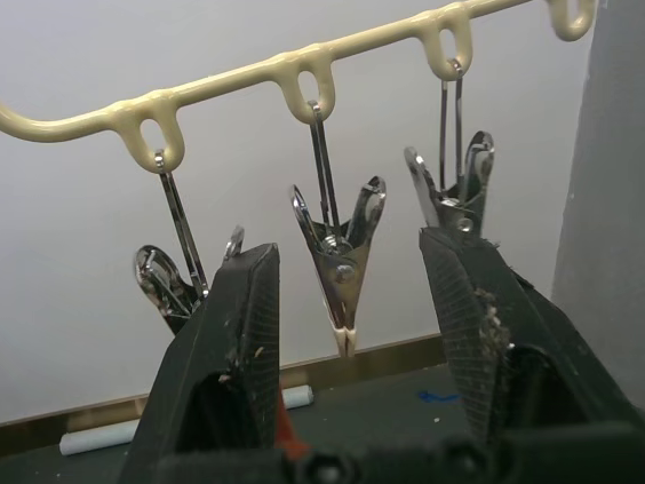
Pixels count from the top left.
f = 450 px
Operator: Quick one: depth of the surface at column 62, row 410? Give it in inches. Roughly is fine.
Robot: 33 in.
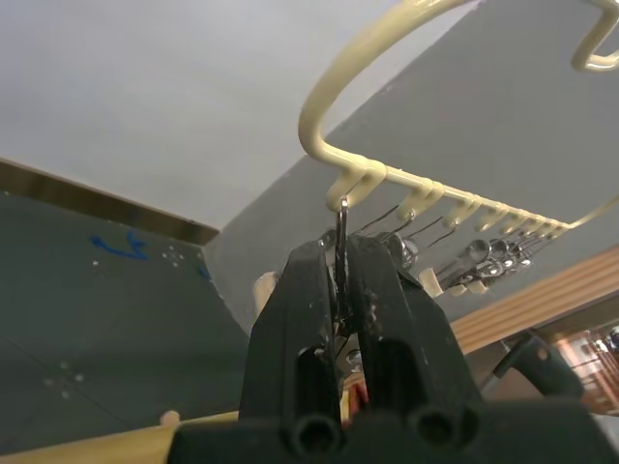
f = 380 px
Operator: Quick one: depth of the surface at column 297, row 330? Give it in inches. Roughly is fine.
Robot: 3 in.
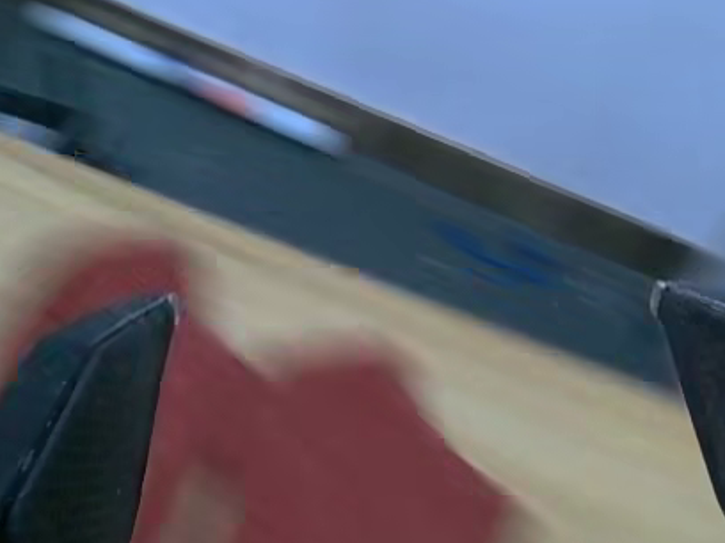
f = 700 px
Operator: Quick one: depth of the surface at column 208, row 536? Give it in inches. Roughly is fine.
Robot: 9 in.
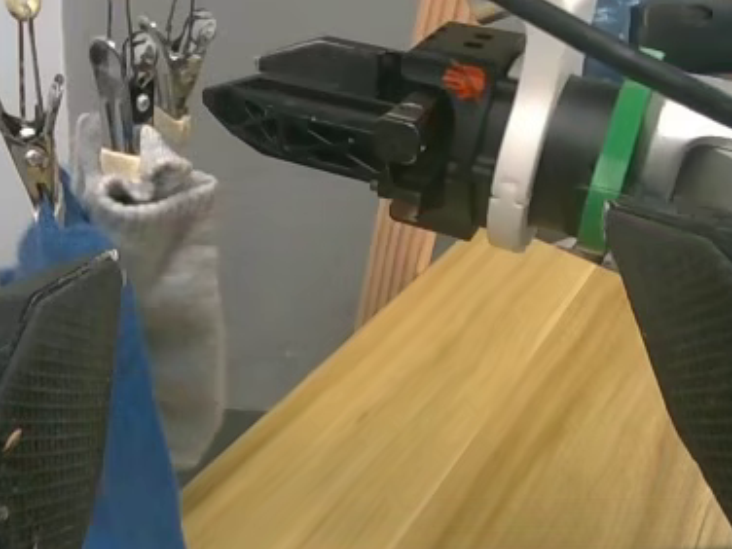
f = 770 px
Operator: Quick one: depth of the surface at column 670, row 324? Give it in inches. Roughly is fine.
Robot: 4 in.
